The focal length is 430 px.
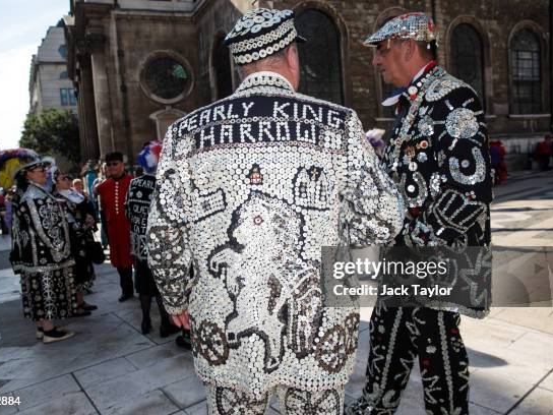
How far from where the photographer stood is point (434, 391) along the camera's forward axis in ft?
7.00

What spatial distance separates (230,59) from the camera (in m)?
18.0

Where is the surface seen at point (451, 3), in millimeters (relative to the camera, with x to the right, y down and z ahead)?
(7772, -9042, 19227)

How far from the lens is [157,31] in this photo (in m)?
20.9

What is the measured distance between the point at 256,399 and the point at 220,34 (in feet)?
63.7

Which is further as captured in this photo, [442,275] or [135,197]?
[135,197]

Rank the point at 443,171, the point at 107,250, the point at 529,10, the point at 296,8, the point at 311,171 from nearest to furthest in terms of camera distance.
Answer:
the point at 311,171
the point at 443,171
the point at 107,250
the point at 296,8
the point at 529,10

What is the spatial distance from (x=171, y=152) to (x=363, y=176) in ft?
2.42

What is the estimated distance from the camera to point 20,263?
15.1 ft

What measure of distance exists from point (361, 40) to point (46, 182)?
1505 cm

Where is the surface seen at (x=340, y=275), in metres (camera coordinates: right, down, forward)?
(0.24, 0.26, 1.64)

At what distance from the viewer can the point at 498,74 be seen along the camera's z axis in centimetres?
2079

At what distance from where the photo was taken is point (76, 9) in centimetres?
2307

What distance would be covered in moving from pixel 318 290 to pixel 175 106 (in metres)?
21.3

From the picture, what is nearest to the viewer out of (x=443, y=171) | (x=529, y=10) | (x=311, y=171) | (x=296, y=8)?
(x=311, y=171)

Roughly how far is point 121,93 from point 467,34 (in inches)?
650

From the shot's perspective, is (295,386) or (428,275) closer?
(295,386)

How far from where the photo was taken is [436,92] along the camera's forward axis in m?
2.08

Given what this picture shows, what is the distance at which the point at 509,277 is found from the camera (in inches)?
206

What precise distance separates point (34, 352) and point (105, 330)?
2.50ft

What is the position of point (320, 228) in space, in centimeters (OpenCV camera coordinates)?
(16, 8, 159)

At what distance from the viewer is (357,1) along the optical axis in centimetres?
1709
